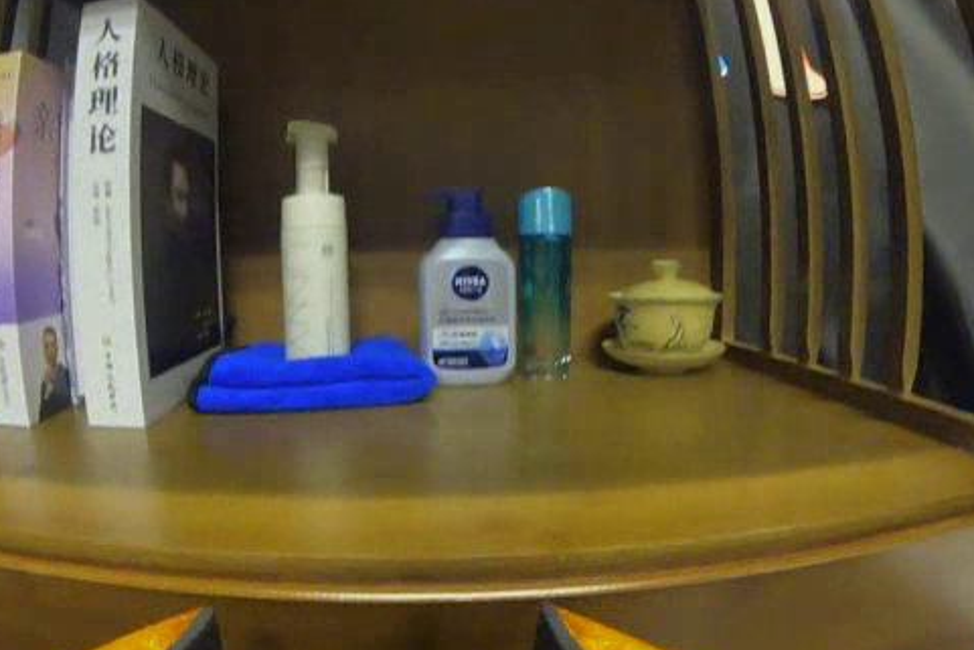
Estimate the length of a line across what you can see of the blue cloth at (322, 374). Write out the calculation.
True size ≈ 12.7 cm
Opposite edges: (204, 381), (430, 368)
Size in pixels = sqrt((430 - 204)^2 + (381 - 368)^2) = 226 px
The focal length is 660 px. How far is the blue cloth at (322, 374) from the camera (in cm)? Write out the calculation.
Distance from the camera = focal length * true size / size in pixels = 660 * 12.7 / 226 = 37.1 cm
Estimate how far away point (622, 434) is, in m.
0.301
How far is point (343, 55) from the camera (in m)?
0.492
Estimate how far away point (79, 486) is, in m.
0.239
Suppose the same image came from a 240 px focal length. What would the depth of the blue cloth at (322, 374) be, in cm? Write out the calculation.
Distance from the camera = focal length * true size / size in pixels = 240 * 12.7 / 226 = 13.5 cm
